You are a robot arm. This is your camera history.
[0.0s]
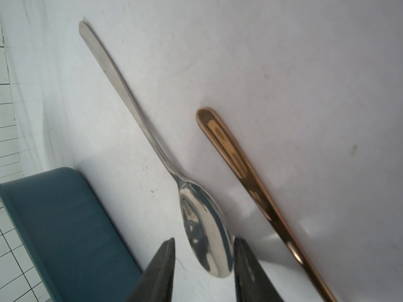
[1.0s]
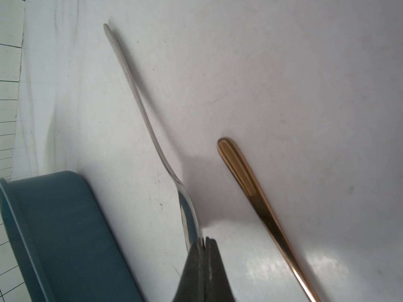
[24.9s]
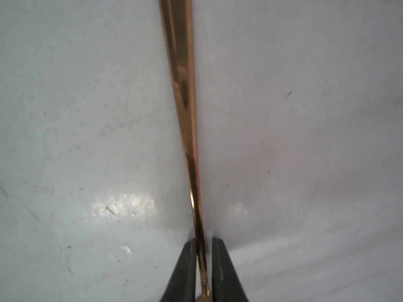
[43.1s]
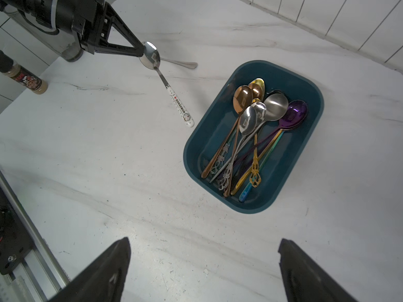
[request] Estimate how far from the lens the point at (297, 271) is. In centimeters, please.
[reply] Roughly 8.1 cm
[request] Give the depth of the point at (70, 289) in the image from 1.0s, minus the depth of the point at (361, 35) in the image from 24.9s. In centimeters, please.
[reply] 9.0 cm
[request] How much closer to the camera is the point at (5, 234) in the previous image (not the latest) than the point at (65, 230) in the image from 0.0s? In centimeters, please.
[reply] 7.8 cm
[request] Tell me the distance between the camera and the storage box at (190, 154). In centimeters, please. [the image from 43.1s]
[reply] Roughly 31.0 cm
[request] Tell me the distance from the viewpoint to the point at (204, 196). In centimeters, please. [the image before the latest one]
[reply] Roughly 8.4 cm
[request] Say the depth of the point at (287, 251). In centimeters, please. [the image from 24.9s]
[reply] Roughly 9.8 cm
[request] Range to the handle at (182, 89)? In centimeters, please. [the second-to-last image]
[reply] Roughly 6.6 cm
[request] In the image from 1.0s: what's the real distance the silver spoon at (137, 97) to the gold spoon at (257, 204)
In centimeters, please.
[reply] Roughly 10.5 cm
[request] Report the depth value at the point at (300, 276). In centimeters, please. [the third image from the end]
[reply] Roughly 8.5 cm
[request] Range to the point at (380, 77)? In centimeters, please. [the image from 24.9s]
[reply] Roughly 6.8 cm
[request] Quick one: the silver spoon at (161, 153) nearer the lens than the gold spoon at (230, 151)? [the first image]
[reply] Nope
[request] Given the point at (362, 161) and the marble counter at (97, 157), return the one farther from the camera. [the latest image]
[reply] The marble counter at (97, 157)
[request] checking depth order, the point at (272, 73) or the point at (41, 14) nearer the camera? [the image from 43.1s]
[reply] The point at (41, 14)
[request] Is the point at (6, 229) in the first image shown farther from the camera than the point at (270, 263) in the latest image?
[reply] Yep
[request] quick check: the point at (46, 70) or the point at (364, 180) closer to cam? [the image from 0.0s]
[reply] The point at (364, 180)
